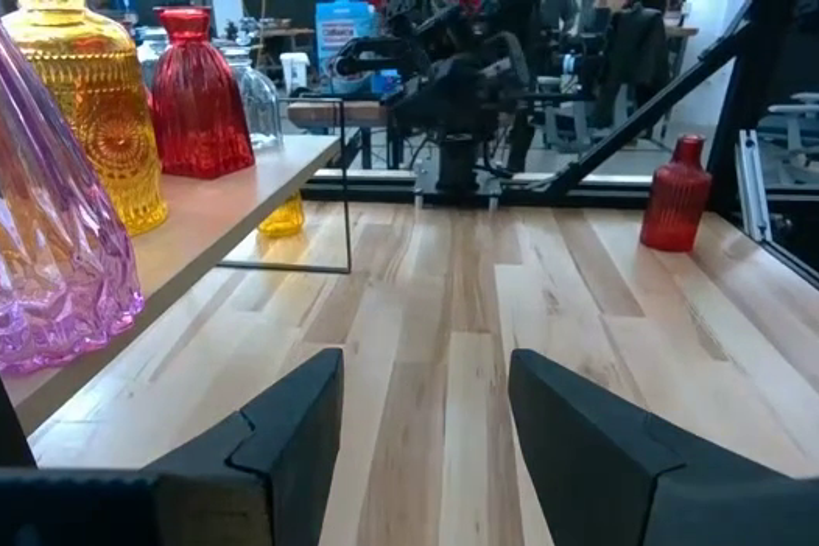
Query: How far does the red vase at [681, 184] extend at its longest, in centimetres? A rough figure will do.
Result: about 13 centimetres
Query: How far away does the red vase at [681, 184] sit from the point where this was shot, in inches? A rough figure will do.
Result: about 22 inches
